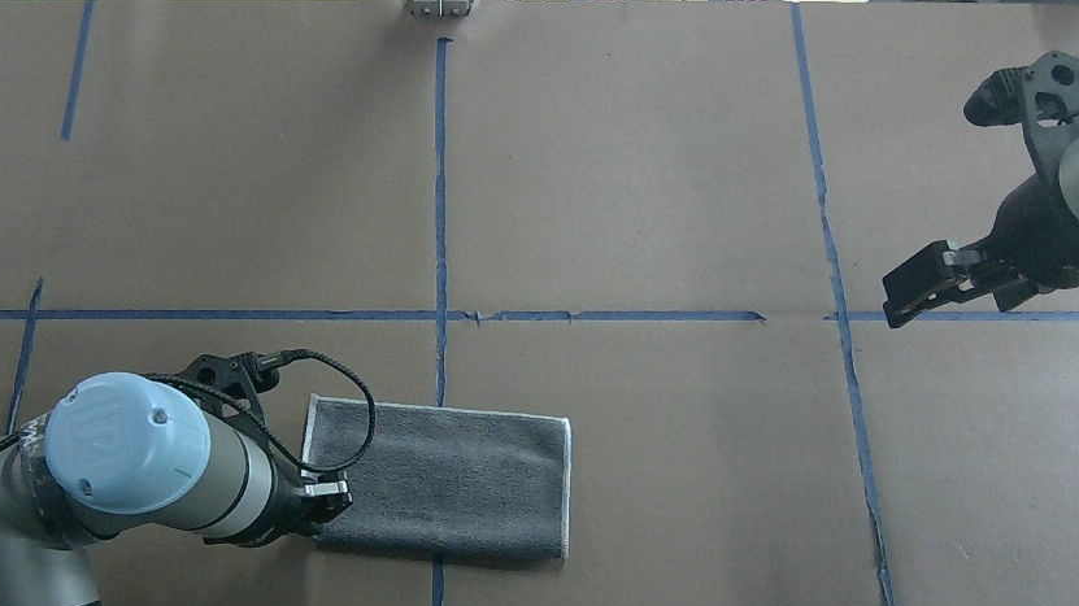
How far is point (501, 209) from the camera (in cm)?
94.1
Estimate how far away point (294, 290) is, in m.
0.903
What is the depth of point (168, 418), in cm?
48.9
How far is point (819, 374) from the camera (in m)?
0.879
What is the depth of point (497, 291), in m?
0.907
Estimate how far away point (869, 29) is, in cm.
102.8
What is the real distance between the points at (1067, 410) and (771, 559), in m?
0.330
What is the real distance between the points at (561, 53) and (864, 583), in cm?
64.4
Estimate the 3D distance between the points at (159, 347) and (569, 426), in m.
0.406
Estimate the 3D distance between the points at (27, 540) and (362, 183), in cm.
55.3
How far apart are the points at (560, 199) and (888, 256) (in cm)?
34.0
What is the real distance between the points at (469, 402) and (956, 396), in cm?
46.5
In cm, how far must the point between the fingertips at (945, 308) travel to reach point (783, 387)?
19.4
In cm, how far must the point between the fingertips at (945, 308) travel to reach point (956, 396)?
20.8
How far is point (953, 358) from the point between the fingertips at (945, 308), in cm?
22.1
